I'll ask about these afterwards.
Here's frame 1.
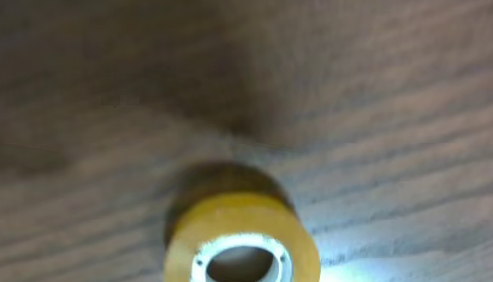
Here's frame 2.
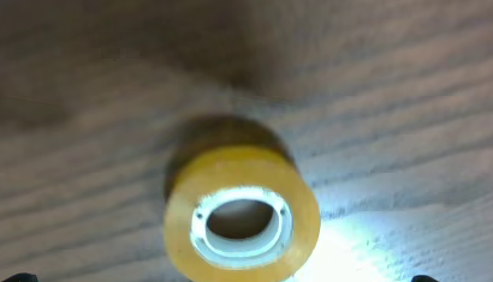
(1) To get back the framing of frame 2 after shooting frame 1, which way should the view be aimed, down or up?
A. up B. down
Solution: B
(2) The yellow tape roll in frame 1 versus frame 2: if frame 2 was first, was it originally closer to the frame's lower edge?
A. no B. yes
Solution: A
